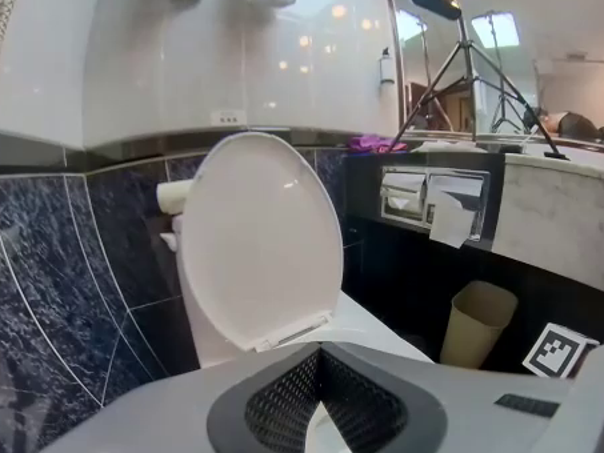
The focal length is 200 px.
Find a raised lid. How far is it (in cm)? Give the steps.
Pixel: (263, 235)
Edges: (185, 272), (331, 205)
Size in pixels = √((331 − 185)² + (272 − 205)²) = 161 px
Real size ≈ 34.4 cm
Depth = focal length × real size / size in pixels = 200 × 34.4 / 161 = 42.7 cm
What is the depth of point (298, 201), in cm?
45.0
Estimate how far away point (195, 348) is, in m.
0.621
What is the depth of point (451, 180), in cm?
43.2
